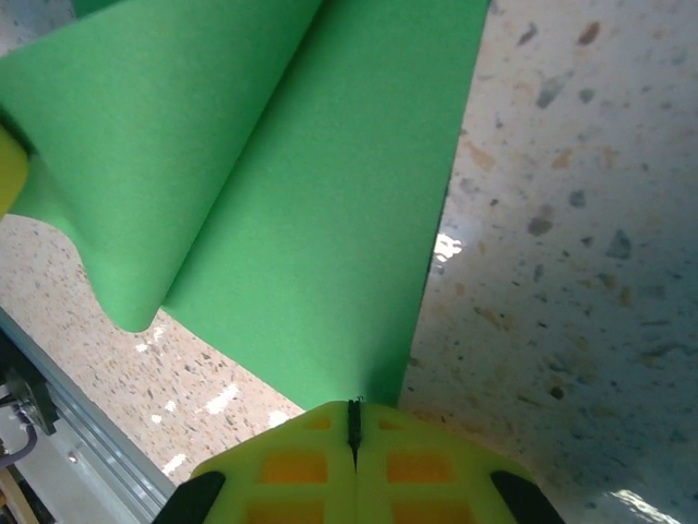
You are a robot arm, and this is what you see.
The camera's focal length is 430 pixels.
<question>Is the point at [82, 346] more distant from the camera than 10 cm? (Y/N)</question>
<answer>Y</answer>
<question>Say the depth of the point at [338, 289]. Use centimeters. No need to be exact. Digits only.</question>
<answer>9</answer>
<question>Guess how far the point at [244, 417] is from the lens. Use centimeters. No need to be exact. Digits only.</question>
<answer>14</answer>
